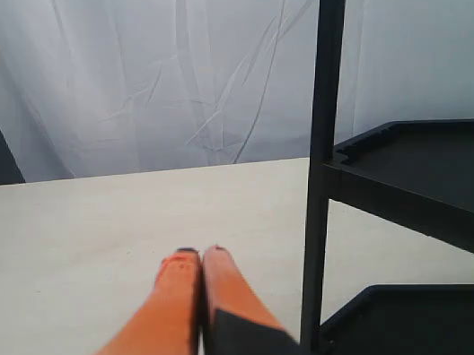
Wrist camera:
hand lined up w/ the rack post at pixel (323, 158) to within 40 mm? Reply YES or NO. NO
The rack post at pixel (323, 158): still ahead of the fingertips after they advance 310 mm in the direction they face? Reply YES or NO. NO
